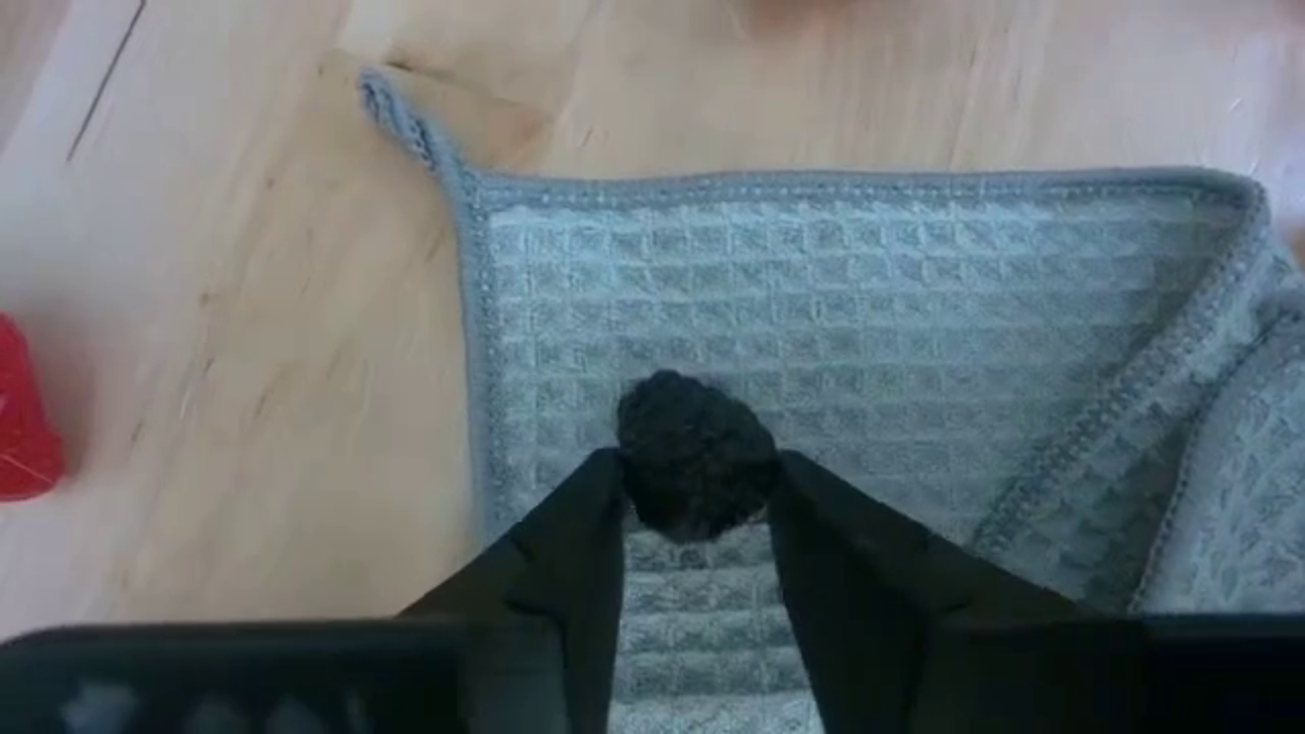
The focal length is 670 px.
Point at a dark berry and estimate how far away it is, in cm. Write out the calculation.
Pixel: (694, 453)
Endpoints: (651, 376), (733, 529)
Size in the image = √((733 − 651)² + (529 − 376)²) = 174 px
Real size ≈ 2.7 cm
Depth = focal length × real size / size in the image = 670 × 2.7 / 174 = 10.4 cm
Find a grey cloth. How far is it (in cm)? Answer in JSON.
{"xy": [920, 329], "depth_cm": 11.6}
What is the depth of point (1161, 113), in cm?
12.8
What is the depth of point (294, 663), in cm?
3.4
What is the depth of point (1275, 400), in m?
0.100
